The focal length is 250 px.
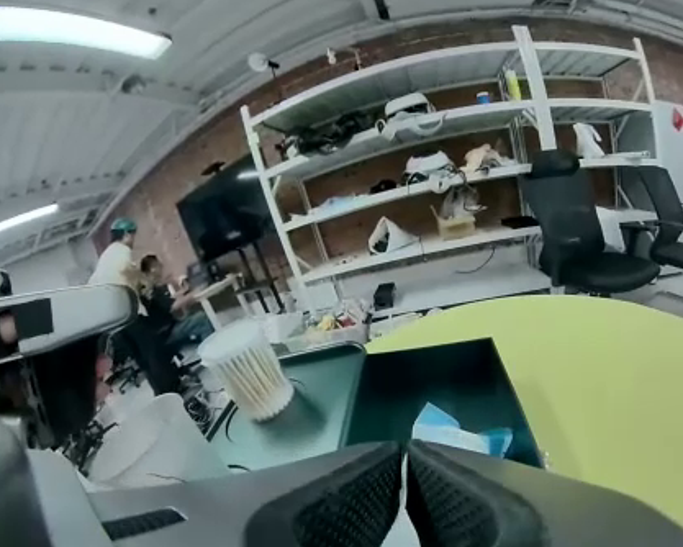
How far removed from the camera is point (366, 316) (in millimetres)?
1845

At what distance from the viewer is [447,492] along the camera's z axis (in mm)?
63

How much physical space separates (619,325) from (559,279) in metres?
1.05

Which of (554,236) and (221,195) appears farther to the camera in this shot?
(221,195)

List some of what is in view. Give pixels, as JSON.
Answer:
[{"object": "white-and-blue packet", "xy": [444, 429]}]

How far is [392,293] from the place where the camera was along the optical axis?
201.1 centimetres

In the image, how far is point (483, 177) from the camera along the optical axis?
4.868 feet

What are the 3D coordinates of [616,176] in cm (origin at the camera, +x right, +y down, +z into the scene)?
(260.4, -117.4, 152.9)

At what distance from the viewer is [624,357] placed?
181 mm

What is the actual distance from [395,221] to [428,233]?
1.174ft

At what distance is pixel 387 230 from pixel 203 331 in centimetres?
224.1

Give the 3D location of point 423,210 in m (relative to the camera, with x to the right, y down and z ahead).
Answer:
(0.768, -0.633, 2.342)

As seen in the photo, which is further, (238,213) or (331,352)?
(238,213)

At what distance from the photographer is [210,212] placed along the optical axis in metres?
2.65

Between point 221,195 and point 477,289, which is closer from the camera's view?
point 477,289

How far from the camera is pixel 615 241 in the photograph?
1.22 m

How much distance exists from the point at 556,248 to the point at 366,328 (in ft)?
4.39

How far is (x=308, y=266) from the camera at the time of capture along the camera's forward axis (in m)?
2.34
